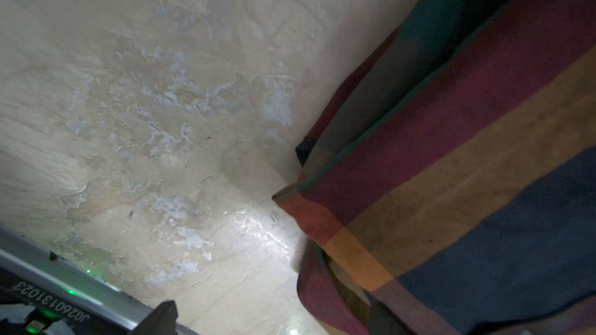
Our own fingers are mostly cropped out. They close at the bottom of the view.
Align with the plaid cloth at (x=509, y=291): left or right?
right
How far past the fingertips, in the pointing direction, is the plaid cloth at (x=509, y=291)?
approx. 1.0 in
